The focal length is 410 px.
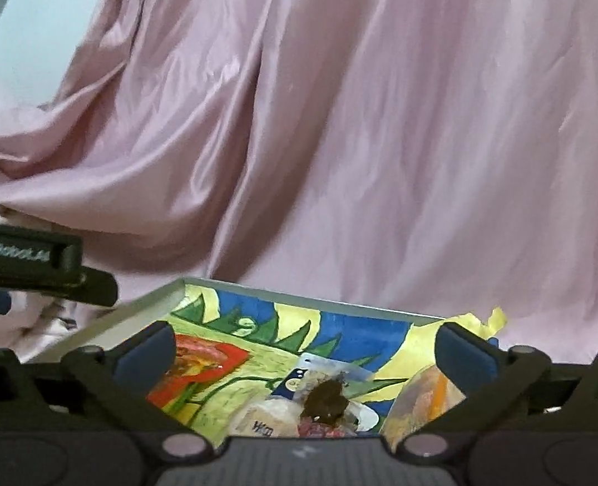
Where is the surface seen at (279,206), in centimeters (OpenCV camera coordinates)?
(-2.7, -5.2, 57.4)

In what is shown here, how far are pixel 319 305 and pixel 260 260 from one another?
172 mm

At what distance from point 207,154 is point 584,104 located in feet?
1.537

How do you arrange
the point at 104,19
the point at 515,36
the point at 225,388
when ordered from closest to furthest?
1. the point at 225,388
2. the point at 515,36
3. the point at 104,19

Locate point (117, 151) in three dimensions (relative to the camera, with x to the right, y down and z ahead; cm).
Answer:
(-25.3, -12.5, 52.3)

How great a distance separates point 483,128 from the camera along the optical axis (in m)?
0.432

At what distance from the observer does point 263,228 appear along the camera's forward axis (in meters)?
0.572

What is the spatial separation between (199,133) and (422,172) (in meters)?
0.275

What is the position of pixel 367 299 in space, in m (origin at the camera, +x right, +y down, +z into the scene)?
(0.091, 0.076, 0.536)

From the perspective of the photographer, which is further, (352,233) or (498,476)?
(352,233)

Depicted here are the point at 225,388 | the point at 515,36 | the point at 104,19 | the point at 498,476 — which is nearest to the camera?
the point at 498,476

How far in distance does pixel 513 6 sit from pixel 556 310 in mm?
397

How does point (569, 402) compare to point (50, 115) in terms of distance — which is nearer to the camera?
point (569, 402)

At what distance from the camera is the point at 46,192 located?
0.385 meters

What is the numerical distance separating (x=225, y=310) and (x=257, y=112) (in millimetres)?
231

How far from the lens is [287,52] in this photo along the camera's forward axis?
0.446m

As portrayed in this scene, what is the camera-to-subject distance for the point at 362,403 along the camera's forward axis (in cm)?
30.6

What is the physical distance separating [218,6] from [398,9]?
0.260 meters

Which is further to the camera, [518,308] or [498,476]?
[518,308]

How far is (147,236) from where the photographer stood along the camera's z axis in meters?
0.471

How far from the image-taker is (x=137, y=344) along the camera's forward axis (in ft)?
0.332

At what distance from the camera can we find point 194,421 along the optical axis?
277 mm

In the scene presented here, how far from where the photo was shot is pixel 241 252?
0.558 meters
